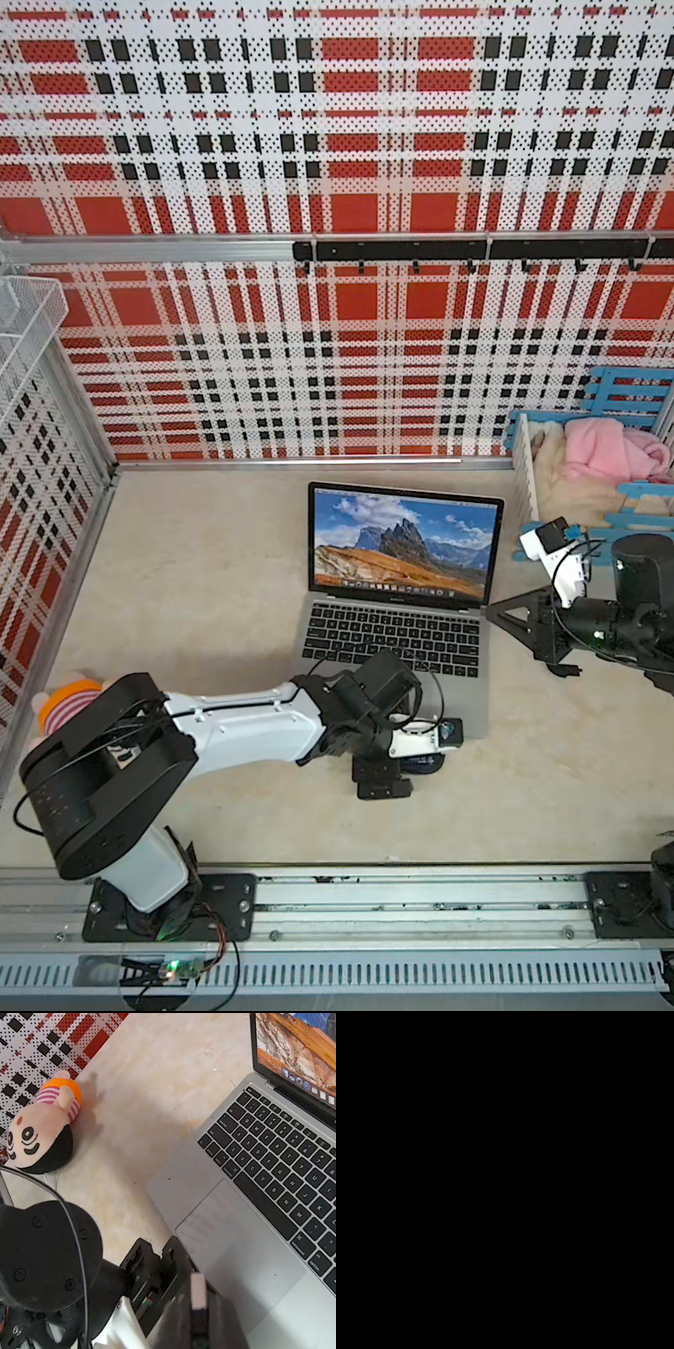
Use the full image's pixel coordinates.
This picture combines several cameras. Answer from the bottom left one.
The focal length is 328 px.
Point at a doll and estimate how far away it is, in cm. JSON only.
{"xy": [45, 1127], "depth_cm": 53.4}
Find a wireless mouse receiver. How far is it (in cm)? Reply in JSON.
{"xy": [196, 1290], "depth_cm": 9.5}
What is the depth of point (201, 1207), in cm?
39.9
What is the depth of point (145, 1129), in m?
0.522
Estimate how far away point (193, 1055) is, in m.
0.549
